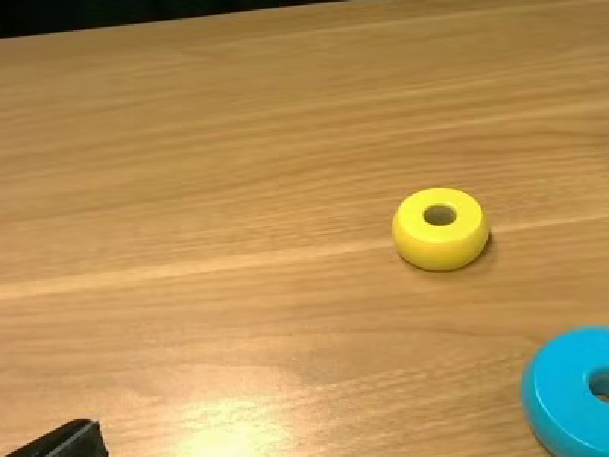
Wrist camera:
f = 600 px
The surface at (600, 275) has a depth from the camera of 271 mm.
Comparing the surface at (148, 340) with the surface at (497, 17), the object at greater depth is the surface at (497, 17).
In camera coordinates, the surface at (476, 295) has a depth of 274 mm.
The image puts the surface at (447, 193) at a depth of 304 mm.
The camera sees the surface at (530, 442) at a depth of 214 mm.
In this image, the depth of the surface at (506, 169) is roughly 344 mm.
The surface at (506, 169) and the surface at (447, 193) sit about 64 mm from each other.
